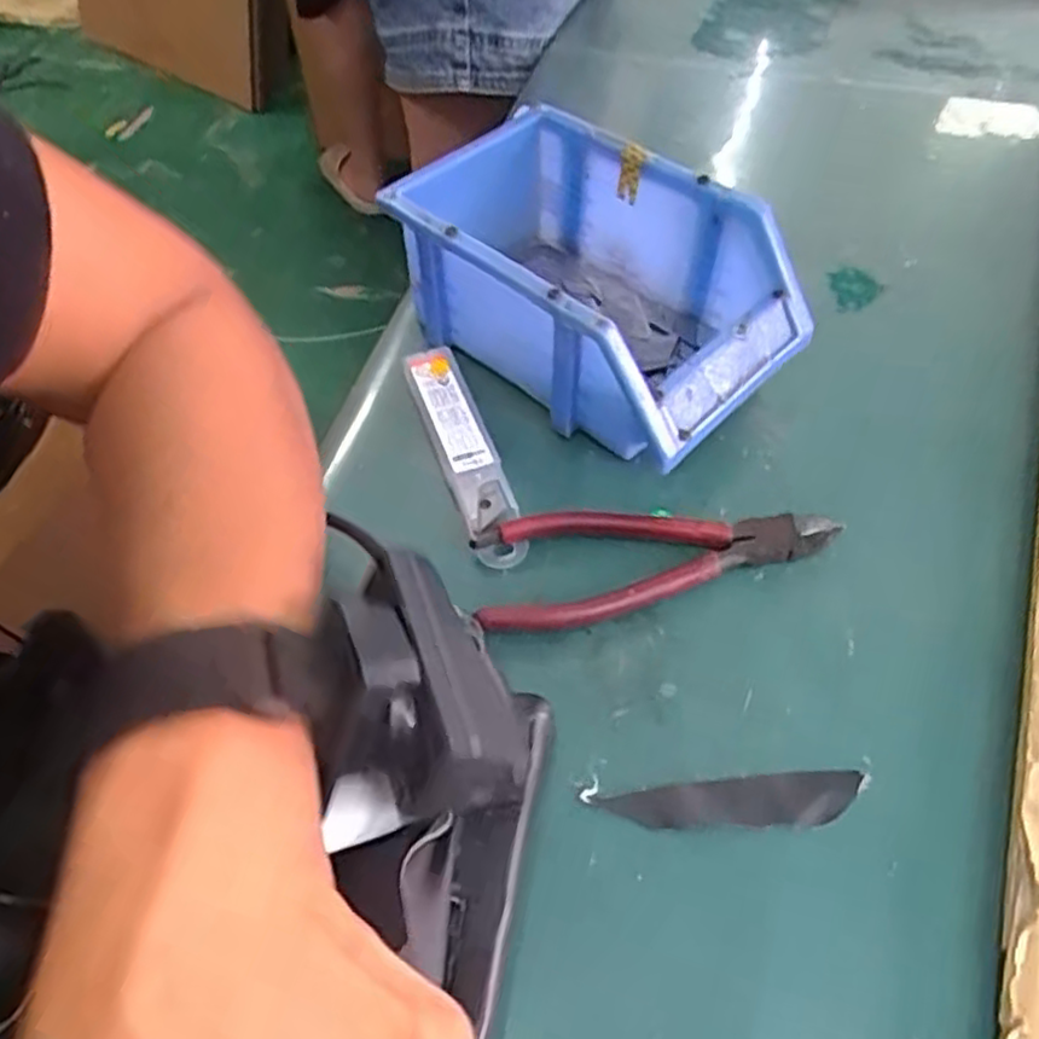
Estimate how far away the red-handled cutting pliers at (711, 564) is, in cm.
35.0
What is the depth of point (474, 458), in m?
0.379
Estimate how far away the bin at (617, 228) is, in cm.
40.1
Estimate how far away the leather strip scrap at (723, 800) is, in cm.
29.1
